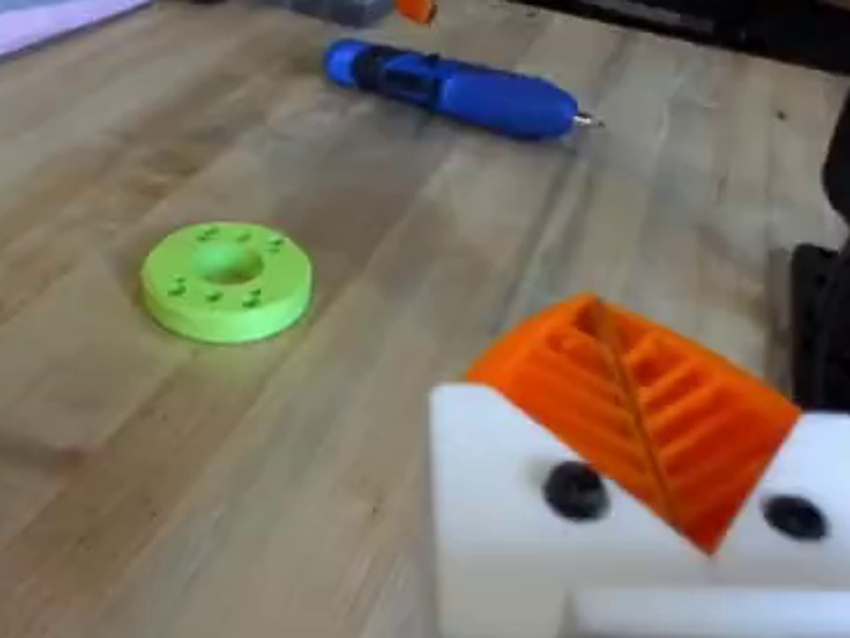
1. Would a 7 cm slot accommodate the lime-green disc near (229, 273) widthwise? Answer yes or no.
no
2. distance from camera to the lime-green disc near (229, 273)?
46.8 cm
